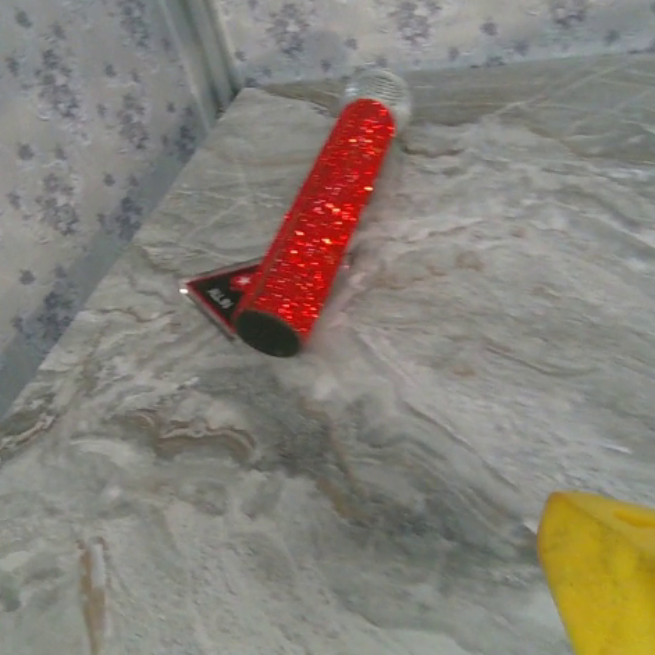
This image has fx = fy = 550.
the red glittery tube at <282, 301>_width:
0.036 m
